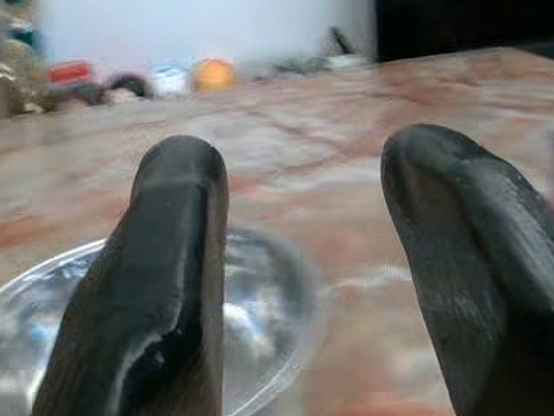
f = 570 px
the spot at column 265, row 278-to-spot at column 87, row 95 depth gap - 0.928 metres
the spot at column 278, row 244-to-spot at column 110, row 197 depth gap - 0.214 metres
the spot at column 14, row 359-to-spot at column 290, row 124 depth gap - 0.349 metres
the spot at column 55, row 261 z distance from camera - 0.259 metres
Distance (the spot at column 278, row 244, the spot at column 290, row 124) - 0.345 metres
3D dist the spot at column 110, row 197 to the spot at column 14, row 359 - 0.245 metres
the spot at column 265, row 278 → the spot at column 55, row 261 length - 0.100 metres
